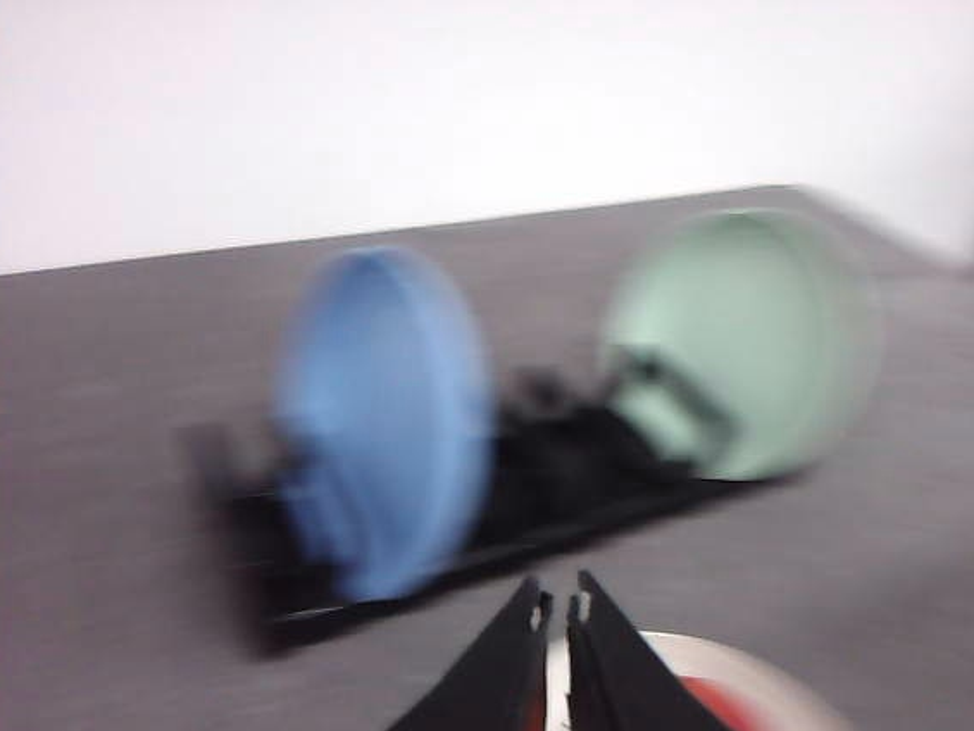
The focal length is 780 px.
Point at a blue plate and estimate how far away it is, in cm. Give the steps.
Pixel: (385, 406)
Opposite edges: (374, 249), (396, 597)
Apparent size = sqrt((396 - 374)^2 + (597 - 249)^2) = 349 px
Real size: about 19.5 cm
Depth = focal length * real size / apparent size = 780 * 19.5 / 349 = 43.6 cm
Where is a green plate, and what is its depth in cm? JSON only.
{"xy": [749, 309], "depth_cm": 59.2}
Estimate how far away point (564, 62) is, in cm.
86.2
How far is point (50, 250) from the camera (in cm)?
70.1
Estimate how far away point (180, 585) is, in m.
0.465
